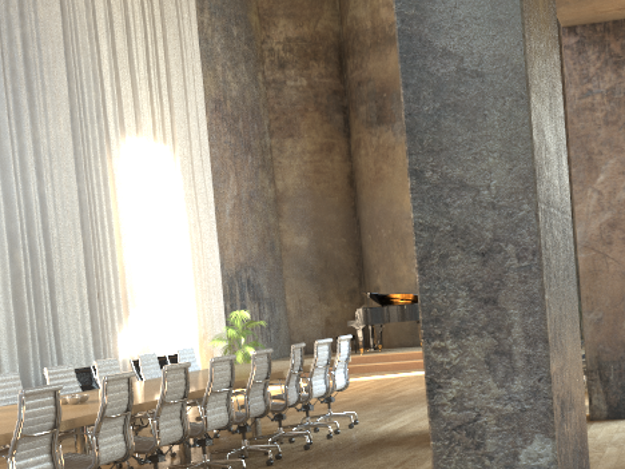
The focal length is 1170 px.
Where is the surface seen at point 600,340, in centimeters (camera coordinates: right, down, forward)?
(284, 103, 1138)

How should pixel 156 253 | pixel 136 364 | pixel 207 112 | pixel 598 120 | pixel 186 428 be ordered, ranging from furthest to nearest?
pixel 207 112 > pixel 156 253 > pixel 136 364 > pixel 598 120 > pixel 186 428

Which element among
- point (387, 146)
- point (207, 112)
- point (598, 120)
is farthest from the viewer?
point (387, 146)

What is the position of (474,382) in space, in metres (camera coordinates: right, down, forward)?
(0.56, 0.51, 4.04)

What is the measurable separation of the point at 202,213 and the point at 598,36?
12.2 meters

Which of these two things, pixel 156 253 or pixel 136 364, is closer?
pixel 136 364

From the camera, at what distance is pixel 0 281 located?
16.0m

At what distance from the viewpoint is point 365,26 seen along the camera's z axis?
88.1 ft

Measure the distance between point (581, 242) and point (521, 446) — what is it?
306 inches

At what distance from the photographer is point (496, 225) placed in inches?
159

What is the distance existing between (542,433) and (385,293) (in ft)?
74.2

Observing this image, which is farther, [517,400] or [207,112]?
[207,112]

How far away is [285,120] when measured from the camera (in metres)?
27.2

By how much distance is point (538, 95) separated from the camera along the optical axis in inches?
168

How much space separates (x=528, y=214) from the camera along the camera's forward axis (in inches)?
158

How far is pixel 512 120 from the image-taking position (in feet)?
13.2

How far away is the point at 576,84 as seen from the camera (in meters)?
11.6

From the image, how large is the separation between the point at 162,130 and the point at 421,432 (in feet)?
36.2

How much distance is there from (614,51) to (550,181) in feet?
24.5

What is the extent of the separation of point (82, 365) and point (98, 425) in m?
10.2

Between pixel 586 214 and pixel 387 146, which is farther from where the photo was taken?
pixel 387 146

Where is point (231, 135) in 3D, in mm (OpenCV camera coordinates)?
(-1640, -1992, 24914)

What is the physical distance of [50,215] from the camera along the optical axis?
17.4 m
